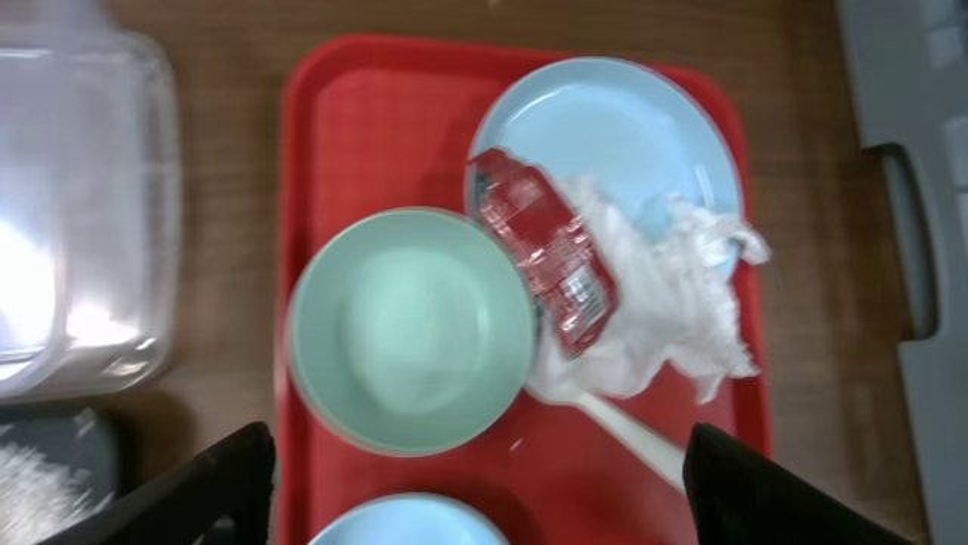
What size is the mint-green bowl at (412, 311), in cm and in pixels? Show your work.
Real size ≈ 12.1 cm
Edge pixels: (412, 209), (412, 454)
Size in pixels = 454 - 209 = 245 px
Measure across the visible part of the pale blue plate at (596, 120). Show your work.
Real size ≈ 16.9 cm
Edge pixels: (509, 88), (740, 198)
Size in pixels = √((740 - 509)² + (198 - 88)²) = 256 px
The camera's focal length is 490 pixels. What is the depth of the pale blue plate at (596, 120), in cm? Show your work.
Depth = focal length · real size / size in pixels = 490 · 16.9 / 256 = 32.3 cm
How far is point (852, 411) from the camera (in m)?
0.35
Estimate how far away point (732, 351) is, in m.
0.28
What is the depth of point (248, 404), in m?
0.26
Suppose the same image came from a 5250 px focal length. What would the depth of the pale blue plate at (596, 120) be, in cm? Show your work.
Depth = focal length · real size / size in pixels = 5250 · 16.9 / 256 = 346.6 cm
